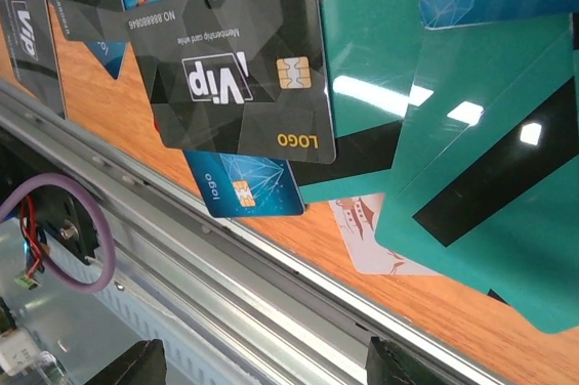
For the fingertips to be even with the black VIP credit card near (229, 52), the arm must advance 0.066 m.
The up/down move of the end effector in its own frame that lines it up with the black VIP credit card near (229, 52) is 0.064 m up.
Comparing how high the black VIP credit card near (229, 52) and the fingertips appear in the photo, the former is higher.
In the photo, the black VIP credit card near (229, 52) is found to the left of the gripper.
